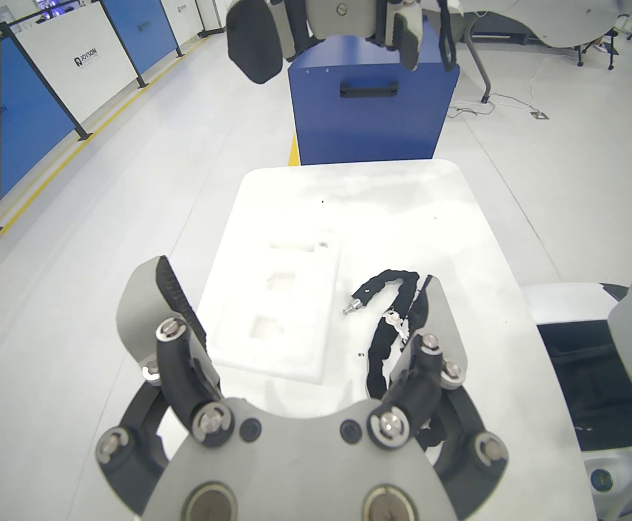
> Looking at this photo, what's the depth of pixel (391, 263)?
473 mm
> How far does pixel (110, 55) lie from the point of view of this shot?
2714 mm
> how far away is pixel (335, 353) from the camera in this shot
383 mm
